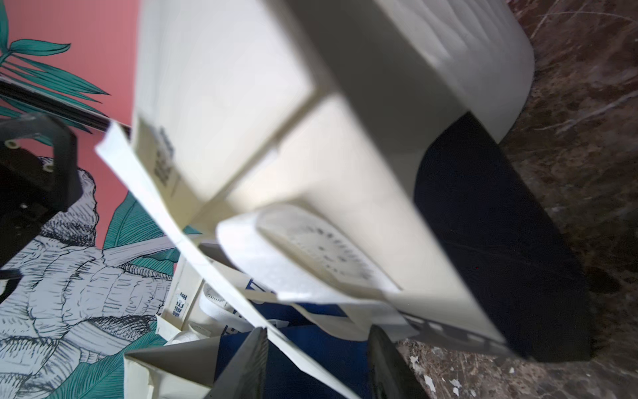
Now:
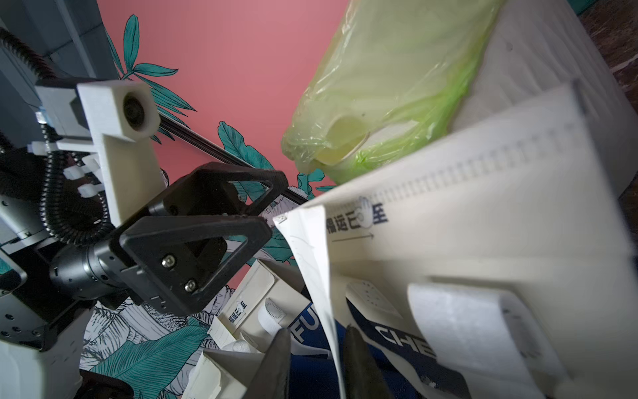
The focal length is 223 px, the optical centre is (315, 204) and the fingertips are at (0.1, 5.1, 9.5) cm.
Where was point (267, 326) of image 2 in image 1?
[211, 312]
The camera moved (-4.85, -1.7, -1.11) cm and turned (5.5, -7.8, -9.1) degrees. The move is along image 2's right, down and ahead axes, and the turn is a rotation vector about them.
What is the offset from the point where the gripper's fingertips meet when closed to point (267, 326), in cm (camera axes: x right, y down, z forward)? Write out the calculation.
Same point in image 1: (211, 312)
Lens distortion: small
Corrected for the turn = (211, 312) rotated by (-5.5, 7.8, 9.1) degrees = (225, 317)
Shift in x = 225 − 267 = -42 px
Pixels from centre = 225 − 315 = -90 px
Depth = (focal length × move right − pixels from centre × move ahead) ÷ shift = (223 × (-4.85) − (-90) × (-1.11)) ÷ (-42) = (-1081.55 − 99.9) ÷ (-42) = -1181.45 ÷ (-42) = 28.1 cm
Right of the camera ≈ -6.0 cm
Down from the camera ≈ 14.3 cm
Offset = (right, down, depth) − fingertips = (-6.0, 14.3, 28.1) − (0.1, 5.1, 9.5) = (-6.1, 9.2, 18.6) cm
Would closing now pinch that exact spot? no
